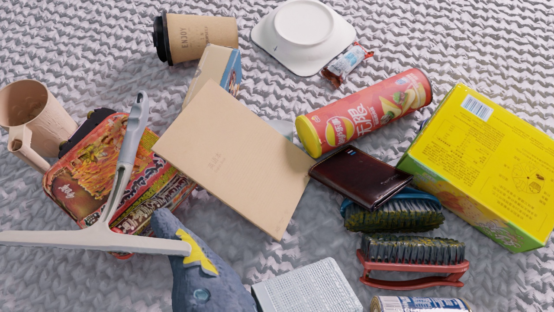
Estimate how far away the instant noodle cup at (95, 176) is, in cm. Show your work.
Edge pixels: (78, 127), (174, 211)
Real span across the view: about 18.5 cm
Span in pixels = sqrt((174 - 78)^2 + (211 - 127)^2) = 128 px
Focal length: about 400 px
Distance = focal length * real span / span in pixels = 400 * 18.5 / 128 = 57.8 cm
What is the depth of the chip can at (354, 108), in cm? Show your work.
Edge pixels: (300, 140), (431, 84)
Real span across the view: about 22.6 cm
Span in pixels = sqrt((431 - 300)^2 + (140 - 84)^2) = 142 px
Distance = focal length * real span / span in pixels = 400 * 22.6 / 142 = 63.7 cm
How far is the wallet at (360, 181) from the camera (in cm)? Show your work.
Edge pixels: (308, 171), (412, 177)
Real span across the view: about 15.2 cm
Span in pixels = sqrt((412 - 308)^2 + (177 - 171)^2) = 104 px
Distance = focal length * real span / span in pixels = 400 * 15.2 / 104 = 58.5 cm
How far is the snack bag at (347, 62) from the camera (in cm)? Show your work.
Edge pixels: (327, 79), (363, 47)
Real span across the view: about 8.6 cm
Span in pixels = sqrt((363 - 327)^2 + (79 - 47)^2) = 48 px
Distance = focal length * real span / span in pixels = 400 * 8.6 / 48 = 71.7 cm
